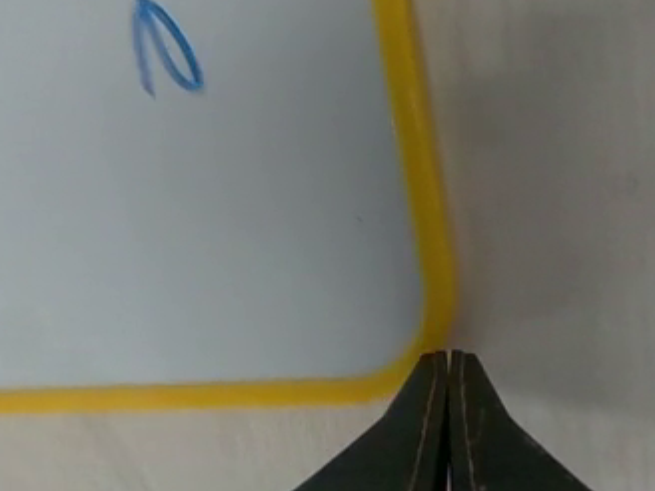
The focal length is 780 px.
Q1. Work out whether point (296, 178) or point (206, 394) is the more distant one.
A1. point (206, 394)

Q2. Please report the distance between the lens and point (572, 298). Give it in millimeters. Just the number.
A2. 139

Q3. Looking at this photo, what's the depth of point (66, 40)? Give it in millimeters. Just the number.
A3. 160

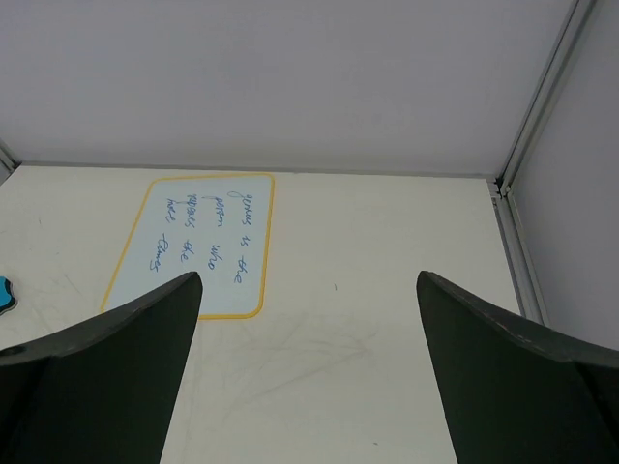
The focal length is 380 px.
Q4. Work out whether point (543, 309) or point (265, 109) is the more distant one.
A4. point (265, 109)

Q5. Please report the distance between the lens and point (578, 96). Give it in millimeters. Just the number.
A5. 561

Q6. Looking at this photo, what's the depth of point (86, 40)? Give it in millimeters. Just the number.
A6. 683

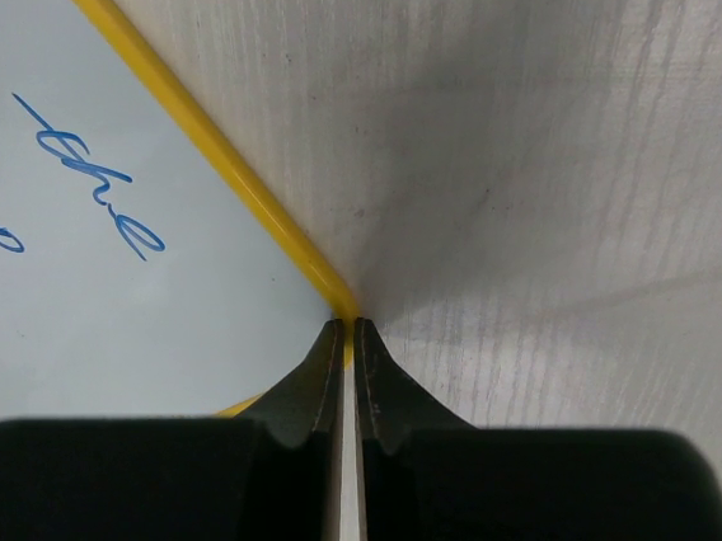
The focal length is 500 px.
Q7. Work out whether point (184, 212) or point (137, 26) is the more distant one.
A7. point (184, 212)

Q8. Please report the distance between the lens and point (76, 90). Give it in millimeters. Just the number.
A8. 136

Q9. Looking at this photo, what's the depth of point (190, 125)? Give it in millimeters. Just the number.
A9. 134

